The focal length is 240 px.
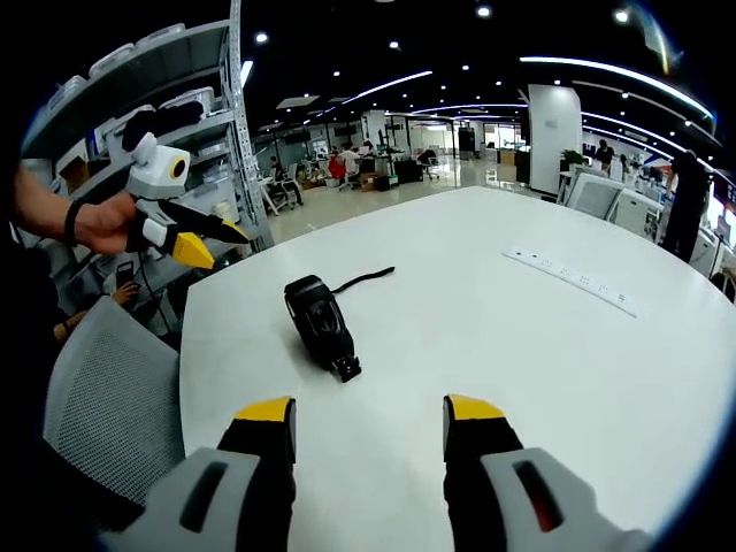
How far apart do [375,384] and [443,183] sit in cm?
486.3

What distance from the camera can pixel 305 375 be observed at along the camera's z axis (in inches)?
9.70

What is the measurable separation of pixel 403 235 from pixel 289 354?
0.379m

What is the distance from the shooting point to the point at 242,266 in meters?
0.533

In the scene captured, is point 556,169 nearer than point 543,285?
No

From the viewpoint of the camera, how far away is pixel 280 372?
0.253m

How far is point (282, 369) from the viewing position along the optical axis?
10.04 inches

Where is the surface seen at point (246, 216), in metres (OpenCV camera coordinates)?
(-0.694, -0.373, 1.182)

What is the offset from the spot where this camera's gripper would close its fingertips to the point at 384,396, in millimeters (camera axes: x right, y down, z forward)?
(8, 45, 89)

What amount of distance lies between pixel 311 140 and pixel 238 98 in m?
5.532

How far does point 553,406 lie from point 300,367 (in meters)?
0.273

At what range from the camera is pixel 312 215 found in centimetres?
356.8

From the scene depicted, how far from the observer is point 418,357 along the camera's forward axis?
0.823 feet

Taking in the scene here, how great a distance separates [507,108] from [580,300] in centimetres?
642.9

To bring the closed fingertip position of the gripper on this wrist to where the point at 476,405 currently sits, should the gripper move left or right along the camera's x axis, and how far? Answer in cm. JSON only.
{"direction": "right", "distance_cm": 4.1}

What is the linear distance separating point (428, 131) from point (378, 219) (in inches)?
229.47

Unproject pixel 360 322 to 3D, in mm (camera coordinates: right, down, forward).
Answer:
(-15, 50, 312)

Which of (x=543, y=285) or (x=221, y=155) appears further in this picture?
(x=221, y=155)

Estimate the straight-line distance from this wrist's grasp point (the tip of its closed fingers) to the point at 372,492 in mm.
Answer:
98

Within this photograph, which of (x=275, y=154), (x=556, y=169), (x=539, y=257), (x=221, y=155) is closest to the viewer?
(x=539, y=257)

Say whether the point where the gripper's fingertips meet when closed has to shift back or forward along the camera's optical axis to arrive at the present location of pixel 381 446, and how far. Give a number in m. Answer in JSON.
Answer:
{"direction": "forward", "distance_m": 0.045}

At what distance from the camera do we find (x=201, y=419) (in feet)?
0.631

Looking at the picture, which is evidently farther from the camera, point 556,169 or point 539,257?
point 556,169

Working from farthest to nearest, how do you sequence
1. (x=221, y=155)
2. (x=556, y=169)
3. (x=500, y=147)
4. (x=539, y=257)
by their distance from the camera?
(x=500, y=147) > (x=556, y=169) > (x=221, y=155) > (x=539, y=257)

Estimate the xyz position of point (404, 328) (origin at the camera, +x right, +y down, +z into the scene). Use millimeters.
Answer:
(39, 54, 292)

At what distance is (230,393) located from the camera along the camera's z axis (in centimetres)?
22.6

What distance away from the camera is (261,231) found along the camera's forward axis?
981 mm
